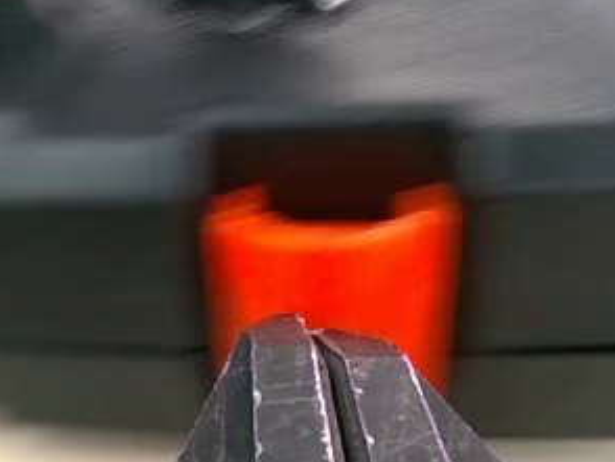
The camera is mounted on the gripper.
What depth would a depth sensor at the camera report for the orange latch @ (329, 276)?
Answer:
106 millimetres.
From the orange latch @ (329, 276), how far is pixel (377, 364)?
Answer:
24 millimetres.
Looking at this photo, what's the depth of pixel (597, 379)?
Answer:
131 millimetres.
